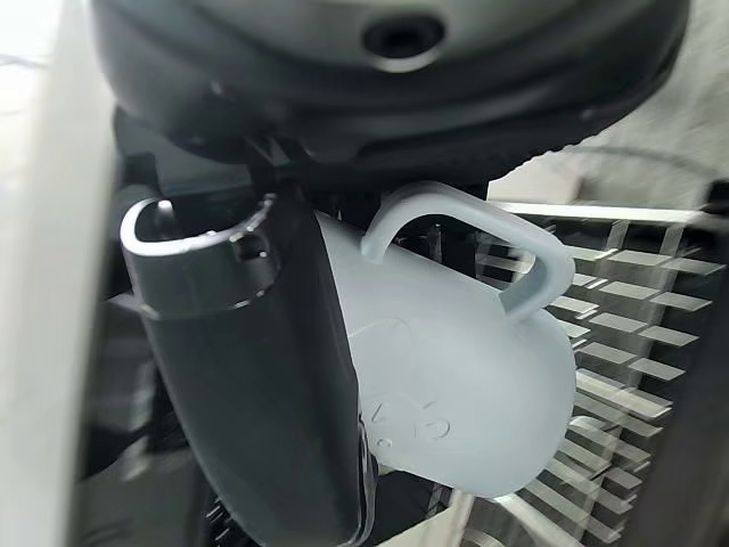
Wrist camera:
What distance is the surface at x=354, y=390 from the camera at?
A) 4.6 centimetres B) 8.0 centimetres
B)
What's the depth of the surface at x=475, y=174 in this frame?
A) 7.7 centimetres B) 11.8 centimetres
A)
What's the spatial distance between the surface at x=354, y=390 and the surface at x=221, y=370?
A) 5.5 centimetres B) 3.1 centimetres C) 9.5 centimetres
B)
How far does the surface at x=283, y=186 lie from the point of view of this shot?
A) 0.7 centimetres B) 1.5 centimetres C) 3.0 centimetres D) 6.1 centimetres
D)
I'd like the distance from the camera to the surface at x=317, y=513.
A) 7.6 centimetres B) 4.8 centimetres C) 3.0 centimetres D) 1.9 centimetres
A)
Estimate the camera's range to the surface at x=388, y=217.
A) 1.3 centimetres B) 4.6 centimetres C) 2.5 centimetres D) 8.7 centimetres
D)
